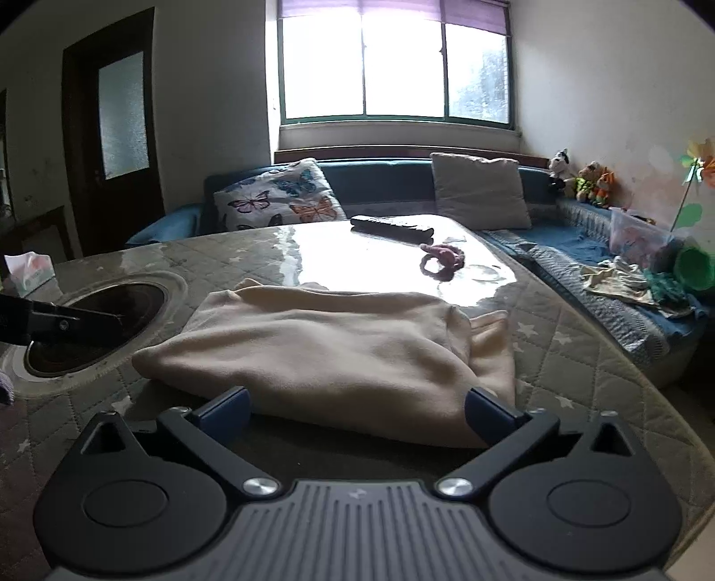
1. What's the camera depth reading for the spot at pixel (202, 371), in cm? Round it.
21
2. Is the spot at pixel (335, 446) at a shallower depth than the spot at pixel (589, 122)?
Yes
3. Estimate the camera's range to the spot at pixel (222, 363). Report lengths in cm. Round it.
22
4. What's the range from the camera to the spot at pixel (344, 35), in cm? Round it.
206
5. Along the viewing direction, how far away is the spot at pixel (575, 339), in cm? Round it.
27
